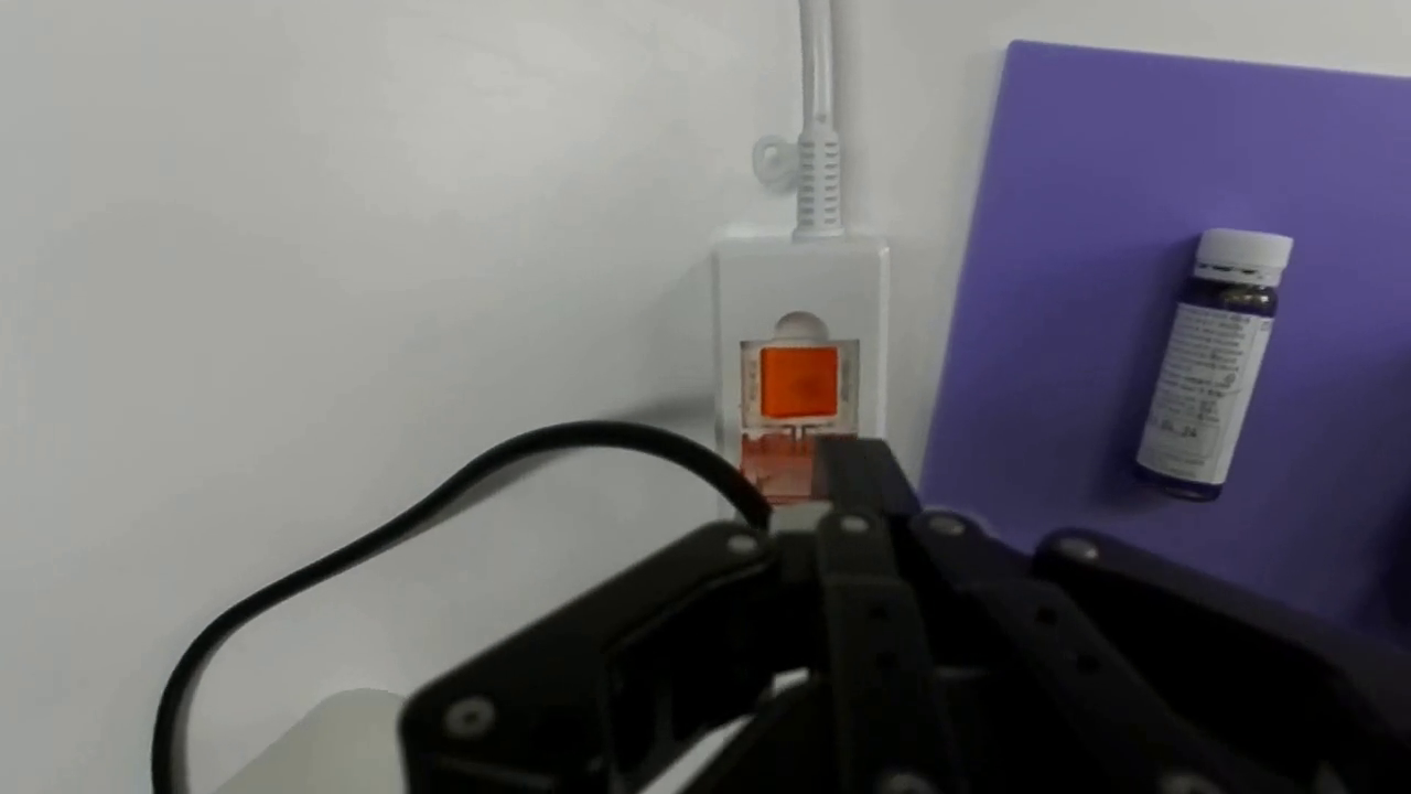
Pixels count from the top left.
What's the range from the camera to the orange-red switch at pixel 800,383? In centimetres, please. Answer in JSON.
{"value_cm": 22.8}
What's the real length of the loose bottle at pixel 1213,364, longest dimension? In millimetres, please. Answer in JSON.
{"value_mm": 74}
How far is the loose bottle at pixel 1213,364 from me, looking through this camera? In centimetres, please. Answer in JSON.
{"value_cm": 22.9}
